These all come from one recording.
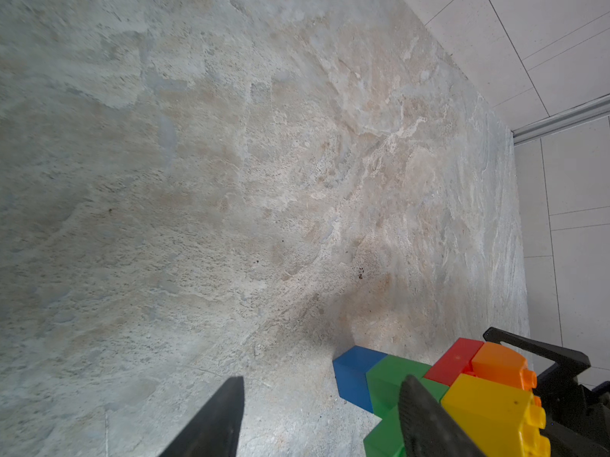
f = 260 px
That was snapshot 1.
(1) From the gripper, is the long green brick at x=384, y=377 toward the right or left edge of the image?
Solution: right
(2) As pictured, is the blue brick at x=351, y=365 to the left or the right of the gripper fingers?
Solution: right
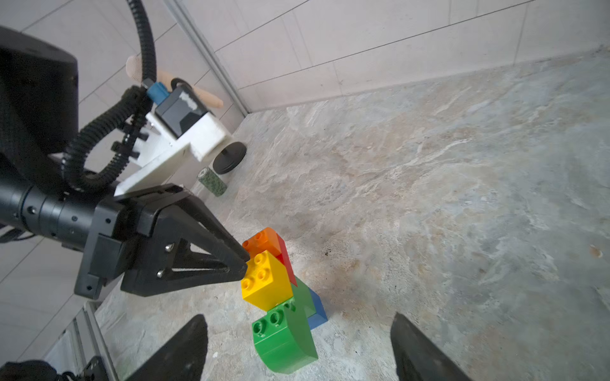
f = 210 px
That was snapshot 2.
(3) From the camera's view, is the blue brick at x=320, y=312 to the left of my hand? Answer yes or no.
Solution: no
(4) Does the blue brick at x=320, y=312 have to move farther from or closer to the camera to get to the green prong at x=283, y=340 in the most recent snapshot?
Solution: closer
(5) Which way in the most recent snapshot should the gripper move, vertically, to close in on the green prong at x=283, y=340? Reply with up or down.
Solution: down
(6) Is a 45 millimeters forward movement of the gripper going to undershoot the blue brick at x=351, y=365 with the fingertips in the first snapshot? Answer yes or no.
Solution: yes
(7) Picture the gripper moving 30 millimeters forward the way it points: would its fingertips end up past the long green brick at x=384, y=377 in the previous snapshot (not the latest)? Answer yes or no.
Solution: no
